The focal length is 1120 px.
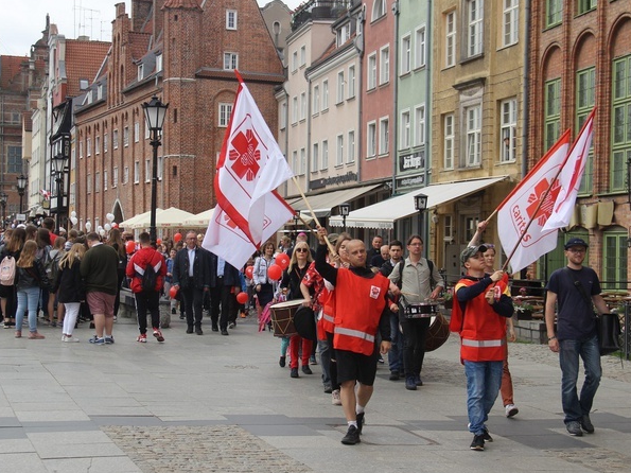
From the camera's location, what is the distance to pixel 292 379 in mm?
14186

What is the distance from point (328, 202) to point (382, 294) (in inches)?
1411

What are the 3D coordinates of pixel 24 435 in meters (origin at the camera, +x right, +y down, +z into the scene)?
(-2.38, 1.63, 9.07)

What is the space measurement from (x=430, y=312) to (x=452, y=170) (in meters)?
23.1

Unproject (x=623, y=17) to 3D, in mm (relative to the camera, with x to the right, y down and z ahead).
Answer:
(7146, -5089, 26106)

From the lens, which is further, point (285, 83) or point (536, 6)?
point (285, 83)

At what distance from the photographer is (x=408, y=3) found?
40.4 meters

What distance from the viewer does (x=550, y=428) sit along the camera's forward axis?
1063 cm

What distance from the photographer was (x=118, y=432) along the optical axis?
942 cm

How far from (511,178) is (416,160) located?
7426mm

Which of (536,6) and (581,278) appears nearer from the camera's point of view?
(581,278)

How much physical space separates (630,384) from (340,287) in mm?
6464

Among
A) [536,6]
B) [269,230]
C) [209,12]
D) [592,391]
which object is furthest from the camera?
[209,12]

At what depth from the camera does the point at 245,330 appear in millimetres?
22829

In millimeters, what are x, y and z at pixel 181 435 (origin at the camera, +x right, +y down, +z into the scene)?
(-1132, 1684, 9426)

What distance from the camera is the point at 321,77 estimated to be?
52.1 metres

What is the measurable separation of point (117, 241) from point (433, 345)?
375 inches

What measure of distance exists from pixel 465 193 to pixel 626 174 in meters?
6.26

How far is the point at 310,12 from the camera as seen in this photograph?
57.3 meters

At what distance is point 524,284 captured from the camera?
25.5 meters

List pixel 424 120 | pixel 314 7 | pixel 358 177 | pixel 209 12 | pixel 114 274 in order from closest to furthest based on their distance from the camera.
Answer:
pixel 114 274
pixel 424 120
pixel 358 177
pixel 314 7
pixel 209 12

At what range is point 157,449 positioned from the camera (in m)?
8.73

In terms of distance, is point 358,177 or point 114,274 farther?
point 358,177
